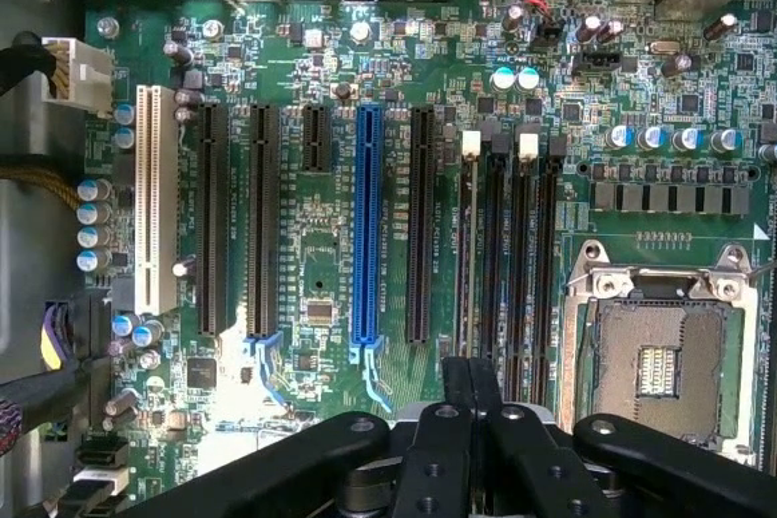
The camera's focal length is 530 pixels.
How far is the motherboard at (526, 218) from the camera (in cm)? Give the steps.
True size ≈ 26.8 cm
Edges: (94, 244), (776, 204)
Size in the image = √((776 − 94)² + (244 − 204)²) = 683 px
Distance from the camera = focal length × true size ÷ size in the image = 530 × 26.8 ÷ 683 = 20.8 cm
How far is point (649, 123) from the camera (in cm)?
20.5
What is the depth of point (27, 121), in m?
0.191
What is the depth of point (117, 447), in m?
0.209
